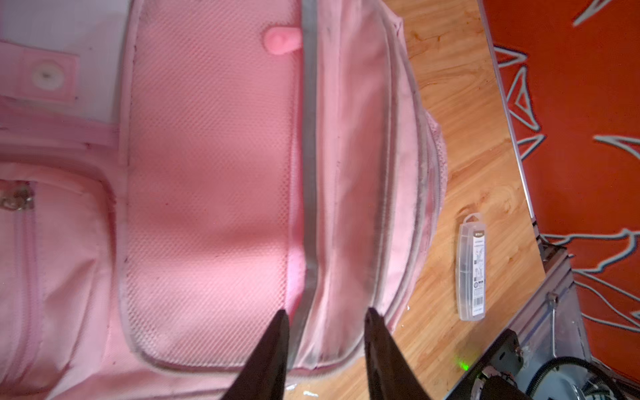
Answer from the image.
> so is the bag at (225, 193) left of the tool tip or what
Yes.
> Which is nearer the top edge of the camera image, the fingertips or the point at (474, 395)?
The fingertips.
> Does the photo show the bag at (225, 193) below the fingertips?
No.
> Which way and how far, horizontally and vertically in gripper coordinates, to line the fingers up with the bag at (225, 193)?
5.6 centimeters left, 2.9 centimeters up.
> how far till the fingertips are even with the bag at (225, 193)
5.5 centimeters.
